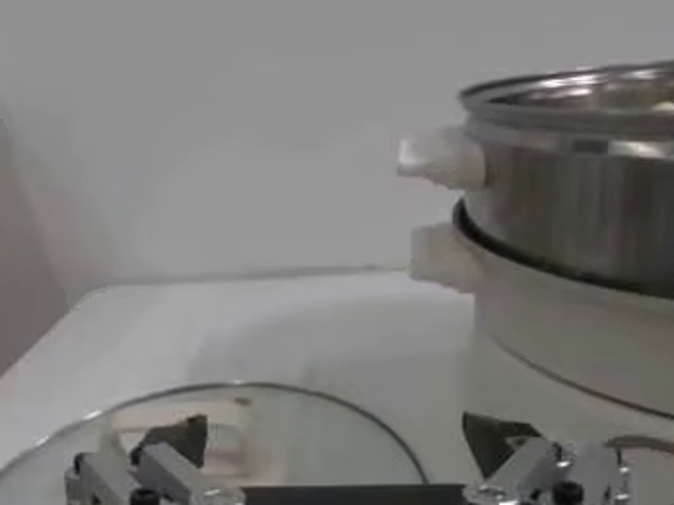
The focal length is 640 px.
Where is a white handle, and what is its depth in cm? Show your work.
Position in the image: (441, 156)
Opposite edges: (399, 158), (484, 158)
Span in pixels = 484 - 399 = 85 px
True span: about 4.5 cm
Depth = focal length * true span / span in pixels = 640 * 4.5 / 85 = 33.9 cm
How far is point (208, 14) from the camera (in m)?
0.65
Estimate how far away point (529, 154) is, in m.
0.29
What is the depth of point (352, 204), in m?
0.71
